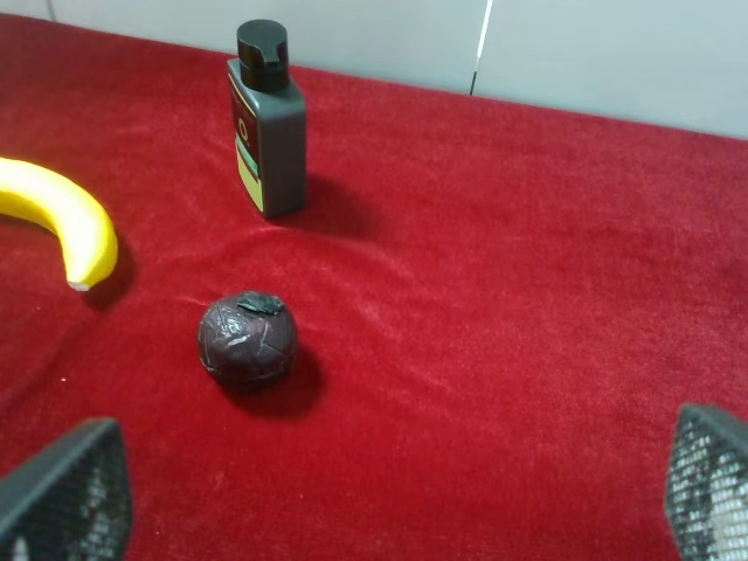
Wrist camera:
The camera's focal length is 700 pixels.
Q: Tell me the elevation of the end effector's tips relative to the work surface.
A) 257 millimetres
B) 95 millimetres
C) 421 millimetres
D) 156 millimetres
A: A)
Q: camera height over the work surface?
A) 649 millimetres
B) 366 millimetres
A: B)
